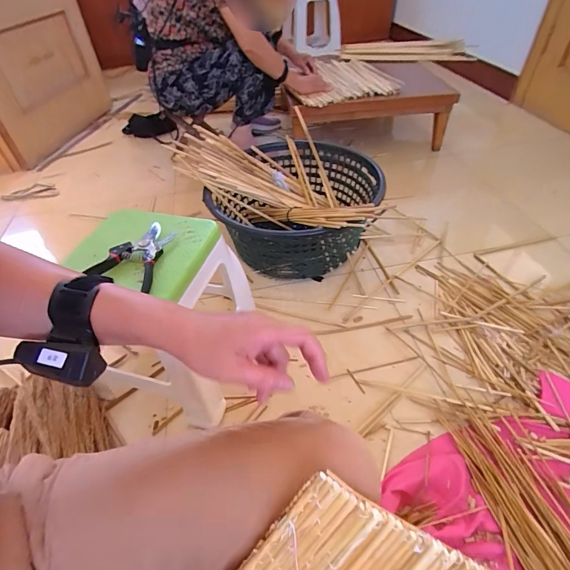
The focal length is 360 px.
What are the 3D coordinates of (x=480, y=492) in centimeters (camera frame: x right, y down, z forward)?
(34.3, 36.3, 62.3)

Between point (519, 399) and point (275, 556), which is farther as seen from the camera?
point (519, 399)

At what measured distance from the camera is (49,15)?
5.703 feet

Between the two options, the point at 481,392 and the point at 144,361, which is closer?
the point at 481,392

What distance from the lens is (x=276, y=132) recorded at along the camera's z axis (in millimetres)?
1860

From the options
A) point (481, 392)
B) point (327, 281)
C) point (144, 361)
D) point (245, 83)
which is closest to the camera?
point (481, 392)

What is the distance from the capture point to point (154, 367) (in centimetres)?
85.3

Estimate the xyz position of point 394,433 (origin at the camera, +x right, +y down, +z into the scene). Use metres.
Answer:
(0.220, 0.299, 0.715)

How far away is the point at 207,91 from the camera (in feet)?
4.535

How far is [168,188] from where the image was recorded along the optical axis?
146.0 centimetres

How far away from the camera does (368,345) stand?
2.850 feet

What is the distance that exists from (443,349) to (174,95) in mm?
1319

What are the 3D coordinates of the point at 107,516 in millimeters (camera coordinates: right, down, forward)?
(-148, 194, 297)

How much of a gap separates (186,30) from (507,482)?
63.95 inches

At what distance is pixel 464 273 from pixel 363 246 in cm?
29.6

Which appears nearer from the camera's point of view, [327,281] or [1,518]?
[1,518]

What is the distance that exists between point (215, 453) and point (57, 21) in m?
2.295

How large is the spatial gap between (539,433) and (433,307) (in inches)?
13.86

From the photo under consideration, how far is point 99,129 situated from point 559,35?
2.260 m

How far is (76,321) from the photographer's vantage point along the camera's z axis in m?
0.314

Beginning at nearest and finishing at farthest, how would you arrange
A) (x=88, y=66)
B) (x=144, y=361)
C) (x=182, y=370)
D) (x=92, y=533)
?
(x=92, y=533)
(x=182, y=370)
(x=144, y=361)
(x=88, y=66)

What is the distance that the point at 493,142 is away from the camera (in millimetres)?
1682

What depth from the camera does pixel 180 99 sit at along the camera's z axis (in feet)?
4.538
